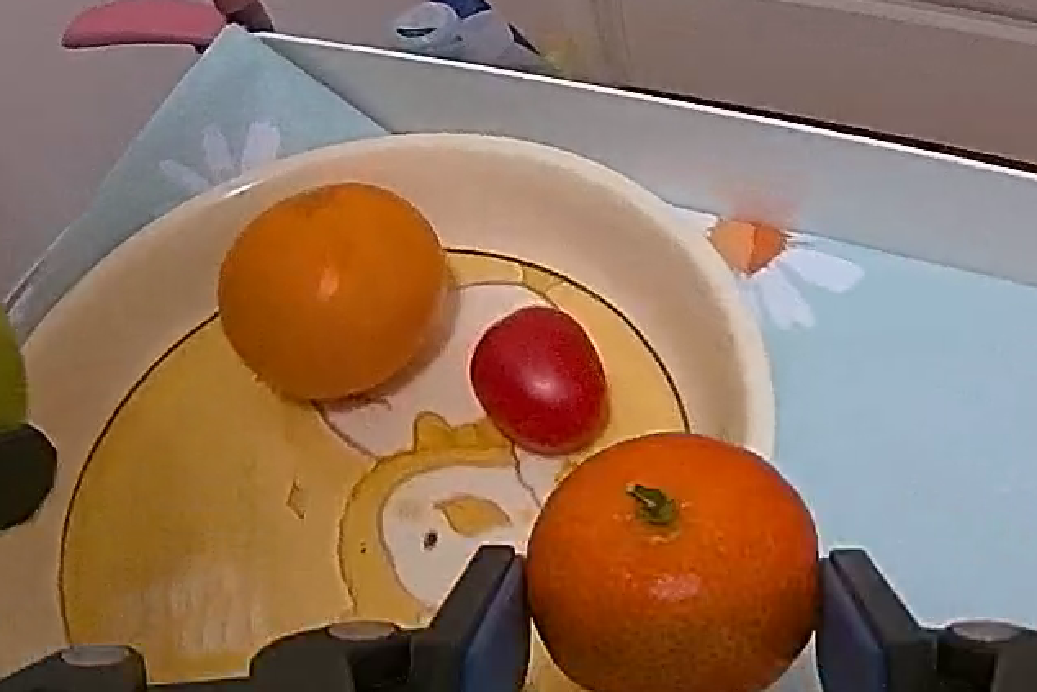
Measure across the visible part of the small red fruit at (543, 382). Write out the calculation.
Physical size ≈ 3.0 cm
Opposite edges: (482, 413), (598, 355)
Size in the image = √((598 - 482)² + (413 - 355)²) = 130 px
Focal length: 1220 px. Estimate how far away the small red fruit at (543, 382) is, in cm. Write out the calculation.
Depth = focal length · physical size / size in the image = 1220 · 3.0 / 130 = 28.2 cm
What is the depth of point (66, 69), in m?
0.83
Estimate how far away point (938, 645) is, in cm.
10.3
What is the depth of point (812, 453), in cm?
29.0
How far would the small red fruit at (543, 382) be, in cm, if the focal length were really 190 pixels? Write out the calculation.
Depth = focal length · physical size / size in the image = 190 · 3.0 / 130 = 4.4 cm
